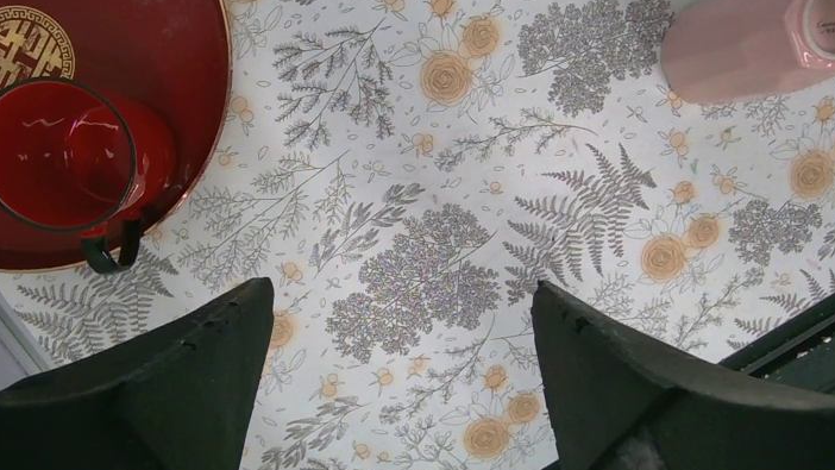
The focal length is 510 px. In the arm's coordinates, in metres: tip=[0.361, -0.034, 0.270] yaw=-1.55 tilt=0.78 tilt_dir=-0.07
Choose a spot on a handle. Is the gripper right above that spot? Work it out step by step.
Handle: at (98, 256)
Going straight down, the gripper lands at: (374, 217)
Gap right in the picture ≈ -0.170 m
Gap up in the picture ≈ -0.015 m
Picture right, in the arm's axes = (cos(yaw), sin(yaw)) = (cos(-1.55), sin(-1.55)) = (0.021, -1.000)
Picture up, in the arm's axes = (-sin(yaw), cos(yaw)) = (1.000, 0.021)
Move = gap right × picture right + gap up × picture up = -0.170 × (0.021, -1.000) + (-0.015) × (1.000, 0.021) = (-0.019, 0.170) m
New position = tip + move = (0.361, -0.034) + (-0.019, 0.170) = (0.342, 0.136) m
Length of the move = √((-0.019)² + 0.170²) = 0.171 m
Lined up (within 0.02 m)? 0.171 ≥ 0.02, so no
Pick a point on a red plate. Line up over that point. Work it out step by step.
Red plate: at (94, 10)
Going straight down, the gripper lands at: (374, 217)
Gap right in the picture ≈ -0.199 m
Gap up in the picture ≈ 0.150 m
Picture right, in the arm's axes = (cos(yaw), sin(yaw)) = (cos(-1.55), sin(-1.55)) = (0.021, -1.000)
Picture up, in the arm's axes = (-sin(yaw), cos(yaw)) = (1.000, 0.021)
Move = gap right × picture right + gap up × picture up = -0.199 × (0.021, -1.000) + 0.150 × (1.000, 0.021) = (0.146, 0.202) m
New position = tip + move = (0.361, -0.034) + (0.146, 0.202) = (0.507, 0.168) m
Length of the move = √(0.146² + 0.202²) = 0.249 m
Already lined up (within 0.02 m)? 0.249 ≥ 0.02, so no
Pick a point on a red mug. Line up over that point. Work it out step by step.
Red mug: at (73, 144)
Going straight down, the gripper lands at: (374, 217)
Gap right in the picture ≈ -0.214 m
Gap up in the picture ≈ 0.055 m
Picture right, in the arm's axes = (cos(yaw), sin(yaw)) = (cos(-1.55), sin(-1.55)) = (0.021, -1.000)
Picture up, in the arm's axes = (-sin(yaw), cos(yaw)) = (1.000, 0.021)
Move = gap right × picture right + gap up × picture up = -0.214 × (0.021, -1.000) + 0.055 × (1.000, 0.021) = (0.051, 0.215) m
New position = tip + move = (0.361, -0.034) + (0.051, 0.215) = (0.412, 0.181) m
Length of the move = √(0.051² + 0.215²) = 0.221 m
Already lined up (within 0.02 m)? 0.221 ≥ 0.02, so no
